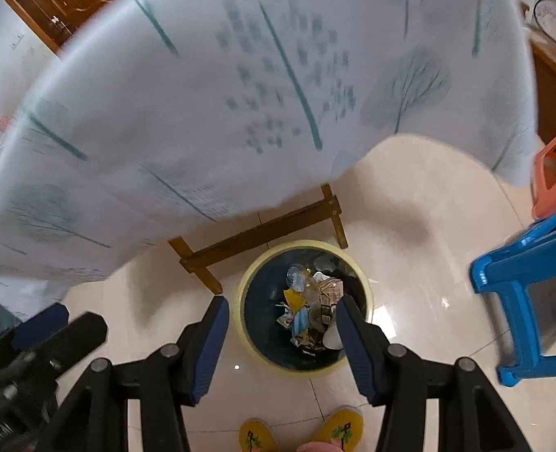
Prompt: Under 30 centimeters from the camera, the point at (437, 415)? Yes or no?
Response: No

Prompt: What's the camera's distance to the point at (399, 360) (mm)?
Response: Approximately 62 millimeters

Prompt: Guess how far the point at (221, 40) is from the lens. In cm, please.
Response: Approximately 9.2 centimeters

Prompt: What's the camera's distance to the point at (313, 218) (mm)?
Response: Approximately 559 millimeters

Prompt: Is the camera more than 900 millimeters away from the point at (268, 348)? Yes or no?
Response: No

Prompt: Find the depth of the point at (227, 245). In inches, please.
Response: Approximately 22.7 inches

